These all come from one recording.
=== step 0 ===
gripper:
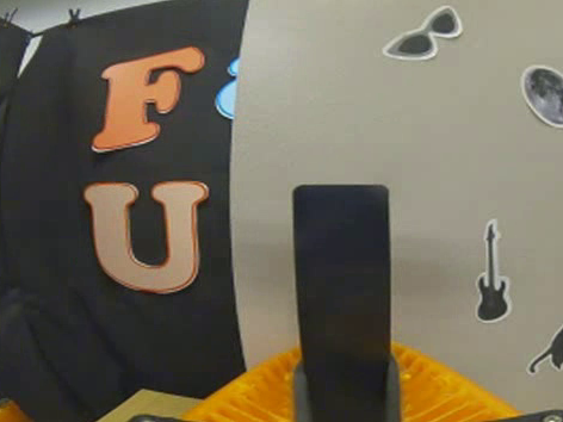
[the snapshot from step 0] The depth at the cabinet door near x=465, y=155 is 6.5 inches.
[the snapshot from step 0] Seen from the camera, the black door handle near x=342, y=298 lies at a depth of 4.7 inches.
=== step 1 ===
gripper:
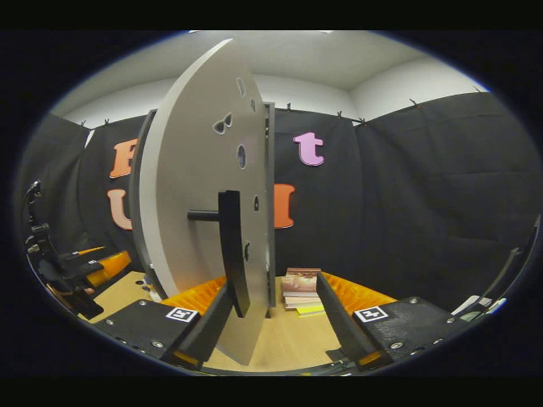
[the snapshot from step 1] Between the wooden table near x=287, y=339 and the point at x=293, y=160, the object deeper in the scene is the point at x=293, y=160.
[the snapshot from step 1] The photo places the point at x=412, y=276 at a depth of 24.8 inches.
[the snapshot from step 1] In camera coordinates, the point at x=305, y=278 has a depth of 27.5 inches.
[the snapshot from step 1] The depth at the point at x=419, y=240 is 25.0 inches.
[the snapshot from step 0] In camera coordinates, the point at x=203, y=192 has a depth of 30.9 inches.
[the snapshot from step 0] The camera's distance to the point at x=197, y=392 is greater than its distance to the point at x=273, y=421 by 26.1 inches.
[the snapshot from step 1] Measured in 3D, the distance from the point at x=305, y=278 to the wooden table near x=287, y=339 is 12.7 inches.
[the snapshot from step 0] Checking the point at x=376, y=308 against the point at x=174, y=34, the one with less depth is the point at x=376, y=308.
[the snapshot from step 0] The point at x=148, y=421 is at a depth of 3.1 inches.
